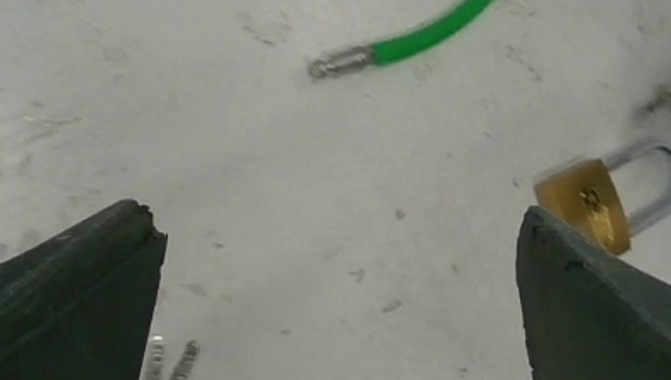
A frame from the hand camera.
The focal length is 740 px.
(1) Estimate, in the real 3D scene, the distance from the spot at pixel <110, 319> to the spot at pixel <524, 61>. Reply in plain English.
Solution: 34 centimeters or so.
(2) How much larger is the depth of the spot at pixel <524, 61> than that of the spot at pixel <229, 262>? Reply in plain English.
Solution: Around 9 centimeters deeper.
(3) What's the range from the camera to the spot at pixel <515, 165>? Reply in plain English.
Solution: Close to 40 centimeters.
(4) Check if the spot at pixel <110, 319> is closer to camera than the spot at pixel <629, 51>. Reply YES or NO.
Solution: YES
